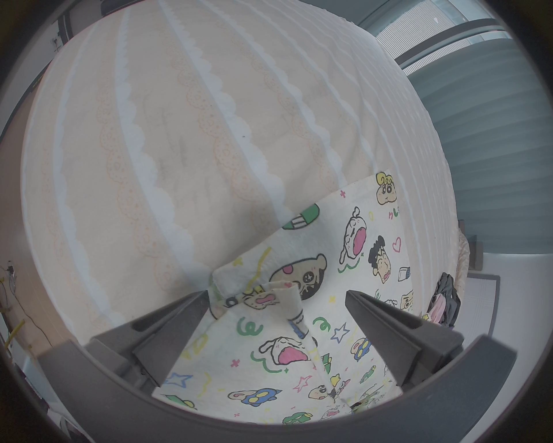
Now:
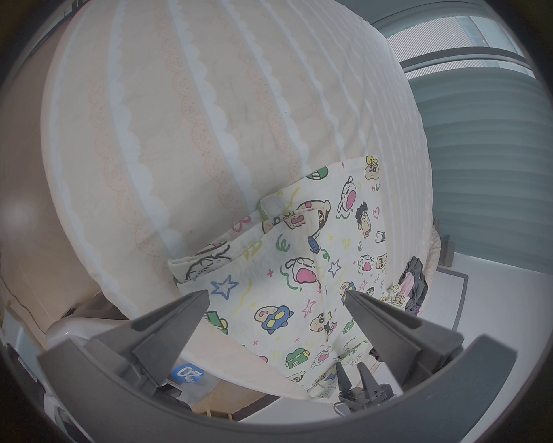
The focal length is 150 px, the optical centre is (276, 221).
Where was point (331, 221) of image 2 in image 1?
[330, 279]
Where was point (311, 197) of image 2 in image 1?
[293, 257]
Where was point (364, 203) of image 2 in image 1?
[379, 238]
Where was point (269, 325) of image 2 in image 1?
[251, 401]
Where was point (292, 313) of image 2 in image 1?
[280, 391]
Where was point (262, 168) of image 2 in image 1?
[209, 229]
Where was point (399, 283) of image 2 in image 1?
[429, 310]
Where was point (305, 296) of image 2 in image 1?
[294, 375]
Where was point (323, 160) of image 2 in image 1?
[311, 194]
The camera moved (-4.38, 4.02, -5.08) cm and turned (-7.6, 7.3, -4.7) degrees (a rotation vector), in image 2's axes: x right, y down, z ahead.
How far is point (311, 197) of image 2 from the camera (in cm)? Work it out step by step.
Match in image 1: (293, 257)
Lens distortion: small
Corrected for the turn = (293, 257) rotated by (7.6, -7.3, 4.7) degrees = (272, 237)
Shift in y = 237 - 197 = 40 px
Pixels from centre = 237 - 221 = 16 px
Depth = (focal length * move down - pixels from centre * move ahead) / shift = (150 * 4.02 - 16 * (-5.08)) / 40 = (603 - (-81.28)) / 40 = 684.28 / 40 = 17.1 cm
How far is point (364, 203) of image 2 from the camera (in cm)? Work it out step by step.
Match in image 1: (379, 238)
Lens distortion: too large to triangulate
Estimated depth ≈ 24.0 cm
